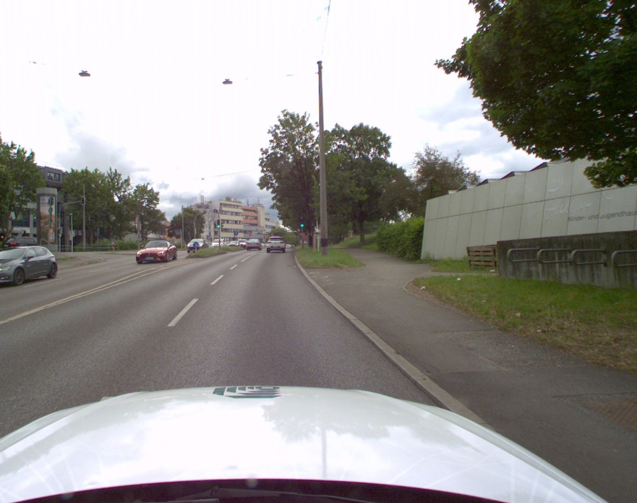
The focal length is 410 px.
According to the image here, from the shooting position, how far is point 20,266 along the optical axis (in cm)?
1303

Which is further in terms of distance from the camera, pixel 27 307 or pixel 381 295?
pixel 381 295

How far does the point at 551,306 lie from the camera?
7.74 m

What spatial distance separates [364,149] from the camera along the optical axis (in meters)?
41.1

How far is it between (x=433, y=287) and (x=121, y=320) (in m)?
7.36

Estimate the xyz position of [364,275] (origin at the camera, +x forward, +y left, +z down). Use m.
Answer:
(15.08, -1.45, 0.82)

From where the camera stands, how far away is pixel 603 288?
9.02m

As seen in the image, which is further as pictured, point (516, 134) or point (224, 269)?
point (224, 269)

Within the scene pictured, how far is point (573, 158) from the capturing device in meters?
6.76

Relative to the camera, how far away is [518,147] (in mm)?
6794

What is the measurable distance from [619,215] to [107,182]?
7006cm

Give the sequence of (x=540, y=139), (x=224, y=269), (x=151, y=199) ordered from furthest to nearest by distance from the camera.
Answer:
(x=151, y=199) → (x=224, y=269) → (x=540, y=139)

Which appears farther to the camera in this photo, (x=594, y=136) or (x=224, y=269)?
(x=224, y=269)

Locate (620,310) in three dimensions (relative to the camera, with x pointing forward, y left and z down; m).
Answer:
(7.42, -4.55, 0.88)

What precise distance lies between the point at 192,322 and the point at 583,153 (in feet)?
21.5

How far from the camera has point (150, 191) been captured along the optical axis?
7420cm

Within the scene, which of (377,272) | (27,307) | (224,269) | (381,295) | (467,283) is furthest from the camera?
(224,269)

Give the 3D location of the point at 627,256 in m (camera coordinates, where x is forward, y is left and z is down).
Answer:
(9.34, -5.88, 0.06)

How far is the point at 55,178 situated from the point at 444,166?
59.5 metres

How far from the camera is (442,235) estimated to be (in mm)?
20725

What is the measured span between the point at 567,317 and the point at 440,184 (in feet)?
78.9

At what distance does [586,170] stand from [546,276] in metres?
3.58

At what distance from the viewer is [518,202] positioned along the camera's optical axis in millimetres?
15672
